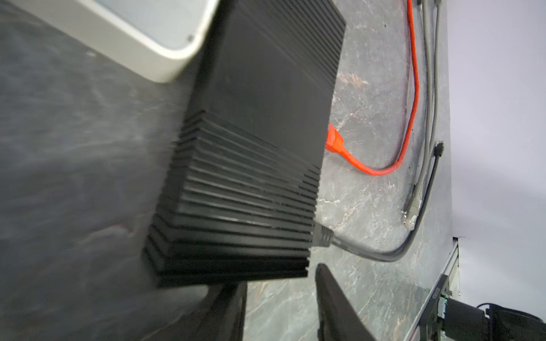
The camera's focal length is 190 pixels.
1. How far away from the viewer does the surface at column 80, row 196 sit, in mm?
62
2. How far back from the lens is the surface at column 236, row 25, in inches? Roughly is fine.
3
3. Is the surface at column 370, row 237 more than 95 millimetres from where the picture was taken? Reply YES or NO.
YES.
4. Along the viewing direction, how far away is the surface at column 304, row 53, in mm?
95
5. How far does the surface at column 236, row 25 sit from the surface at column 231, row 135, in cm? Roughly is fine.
4
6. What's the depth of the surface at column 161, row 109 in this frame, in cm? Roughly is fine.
8
